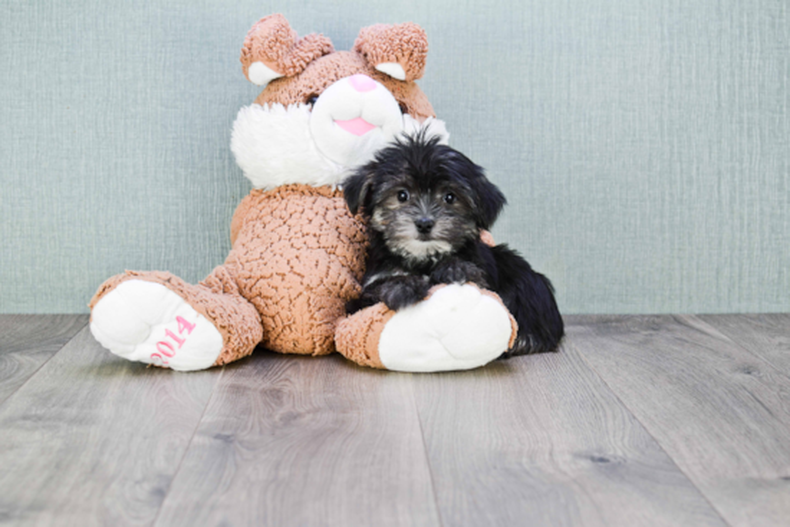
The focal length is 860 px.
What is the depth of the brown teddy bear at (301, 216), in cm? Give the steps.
Edges: (89, 320), (515, 320)
Physical span: about 32.9 cm
Span in pixels = 515 - 89 = 426 px
Depth = focal length * physical span / span in pixels = 860 * 32.9 / 426 = 66.4 cm
